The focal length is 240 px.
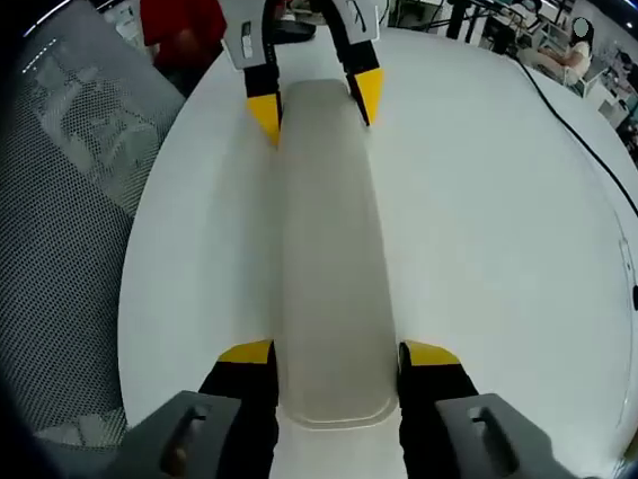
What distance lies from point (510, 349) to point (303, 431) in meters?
0.140

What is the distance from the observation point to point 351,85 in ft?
0.480

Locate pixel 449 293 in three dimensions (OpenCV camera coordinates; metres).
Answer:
(0.079, 0.033, 0.127)

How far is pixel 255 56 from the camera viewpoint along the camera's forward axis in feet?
0.378

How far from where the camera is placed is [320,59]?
241 millimetres

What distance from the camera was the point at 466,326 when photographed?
4.66 inches

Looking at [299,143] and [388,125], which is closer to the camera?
[299,143]

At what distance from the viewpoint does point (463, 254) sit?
5.34 inches

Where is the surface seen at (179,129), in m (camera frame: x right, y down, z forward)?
(-0.154, -0.119, 0.208)

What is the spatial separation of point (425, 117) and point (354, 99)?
0.080 metres

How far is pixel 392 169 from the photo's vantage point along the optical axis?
16.4cm

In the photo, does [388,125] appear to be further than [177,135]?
No

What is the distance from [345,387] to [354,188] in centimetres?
9.7

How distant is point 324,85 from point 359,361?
0.187 m

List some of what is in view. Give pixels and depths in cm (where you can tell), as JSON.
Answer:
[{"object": "chair", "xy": [62, 200]}, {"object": "case", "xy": [327, 256], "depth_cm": 10.9}]

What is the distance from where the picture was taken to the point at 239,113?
0.671 feet

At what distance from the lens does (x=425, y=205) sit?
0.495ft

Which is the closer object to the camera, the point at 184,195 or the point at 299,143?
the point at 299,143
